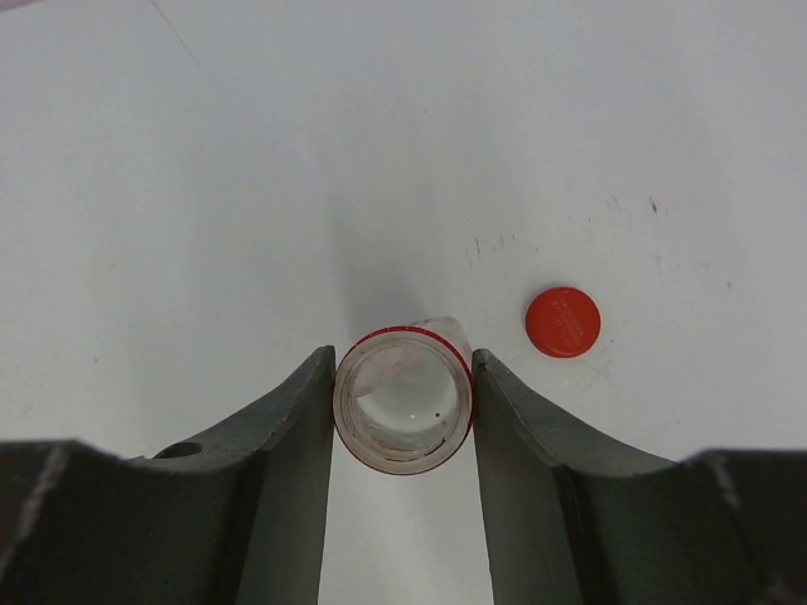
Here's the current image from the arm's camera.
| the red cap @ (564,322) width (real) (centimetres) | 4.0 |
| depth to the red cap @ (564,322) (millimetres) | 271 |
